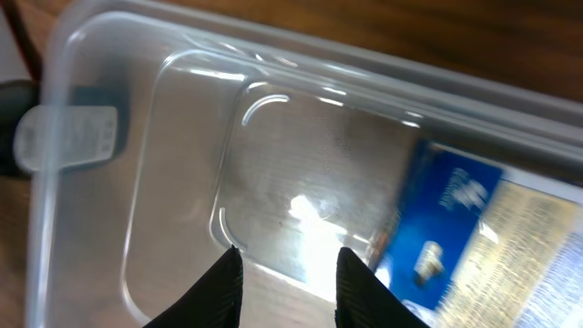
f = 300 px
How far does the spot at pixel column 384, row 14 sit from the spot at pixel column 278, row 96 in centimetres? Roughly is fine. Leave out the unit.
7
camera to the spot at pixel column 278, row 96 distance pls
Report lengths in centimetres. Roughly is fine. Leave out the unit.
16
depth from camera for the spot at pixel column 384, row 14
Report lengths in centimetres. Roughly is fine. Leave out the unit.
14
Which is more close to camera, the spot at pixel column 300, row 126 or the spot at pixel column 78, row 293?
spot at pixel column 300, row 126
